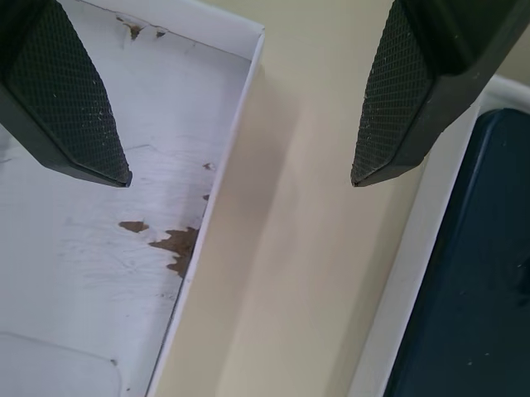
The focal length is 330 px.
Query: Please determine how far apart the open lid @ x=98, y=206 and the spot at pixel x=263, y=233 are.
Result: ~2.8 in
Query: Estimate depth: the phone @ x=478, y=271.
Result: ~5.0 in
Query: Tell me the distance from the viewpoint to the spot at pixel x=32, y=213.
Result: ~5.3 in
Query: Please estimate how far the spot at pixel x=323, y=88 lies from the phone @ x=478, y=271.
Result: ~3.8 in
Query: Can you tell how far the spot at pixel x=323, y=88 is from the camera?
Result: ~5.5 in
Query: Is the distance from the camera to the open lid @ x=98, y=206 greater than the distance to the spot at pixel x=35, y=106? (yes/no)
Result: Yes
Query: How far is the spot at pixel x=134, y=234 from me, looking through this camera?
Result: ~5.5 in
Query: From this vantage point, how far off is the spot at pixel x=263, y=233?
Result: ~5.6 in
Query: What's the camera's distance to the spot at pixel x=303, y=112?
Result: ~5.6 in
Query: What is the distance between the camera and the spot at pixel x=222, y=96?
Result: ~5.4 in
